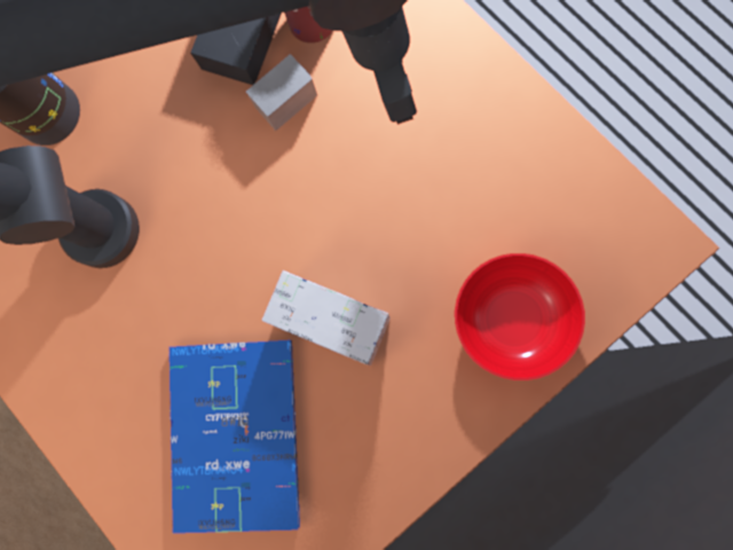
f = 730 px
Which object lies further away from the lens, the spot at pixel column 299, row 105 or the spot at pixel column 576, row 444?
the spot at pixel column 576, row 444
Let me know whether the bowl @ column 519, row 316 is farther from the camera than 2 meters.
no
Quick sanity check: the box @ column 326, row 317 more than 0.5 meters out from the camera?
yes
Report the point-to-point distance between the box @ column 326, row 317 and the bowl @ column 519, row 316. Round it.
approximately 0.23 meters
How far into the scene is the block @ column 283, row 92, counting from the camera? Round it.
approximately 0.85 meters
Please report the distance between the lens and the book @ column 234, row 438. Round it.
approximately 0.84 meters
